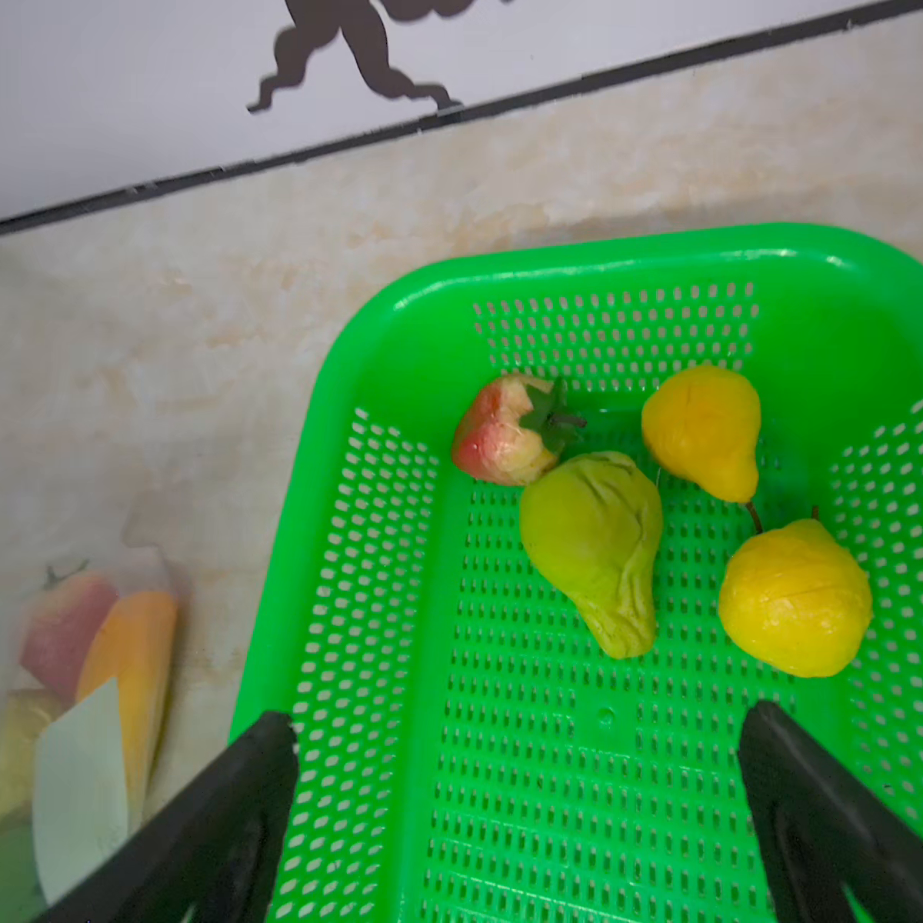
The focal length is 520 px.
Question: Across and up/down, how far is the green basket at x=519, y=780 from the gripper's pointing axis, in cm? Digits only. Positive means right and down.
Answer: (0.3, 16.5)

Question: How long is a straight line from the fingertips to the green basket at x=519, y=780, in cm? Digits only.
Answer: 18.9

